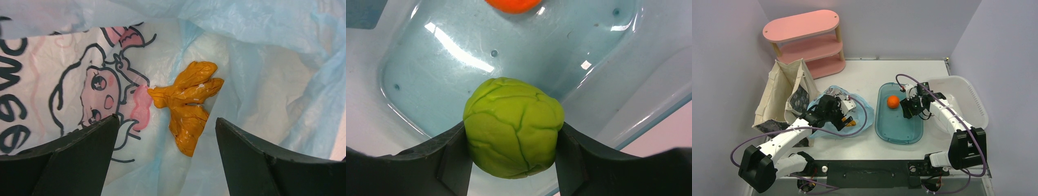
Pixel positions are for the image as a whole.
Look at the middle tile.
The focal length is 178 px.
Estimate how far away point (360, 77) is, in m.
0.223
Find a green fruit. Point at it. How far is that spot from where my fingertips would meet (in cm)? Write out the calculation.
Where the fingertips would meet: at (514, 119), depth ≈ 14.9 cm
Green fruit: at (513, 110), depth ≈ 10.3 cm
Forward = object depth - fingertip depth = 10.3 - 14.9 = -4.6 cm
Right of the fingertips ≈ 0.1 cm
Down from the fingertips ≈ -1.1 cm
Straight-line distance = √(forward² + right² + down²) = √((-4.6)² + 0.1² + (-1.1)²) = 4.7 cm
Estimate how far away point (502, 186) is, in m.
0.279
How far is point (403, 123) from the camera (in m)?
0.244
